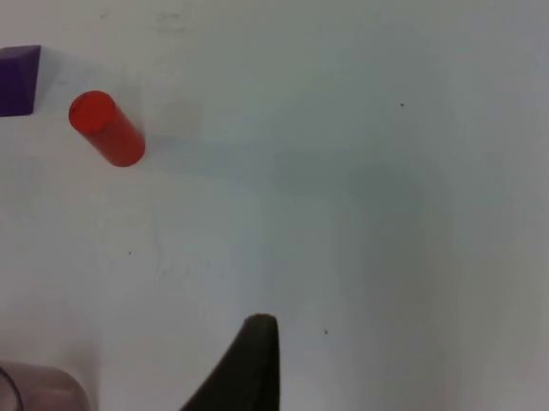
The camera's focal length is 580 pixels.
If this photo were printed on thin paper and viewed through the back against a light, would the cylinder seen at <107, 128> appear to the right or left of the block seen at <19, 80>?
left
Which way would you flick the cylinder seen at <107, 128>, left or right from the camera's view, to widen its gap to the block seen at <19, 80>?
right
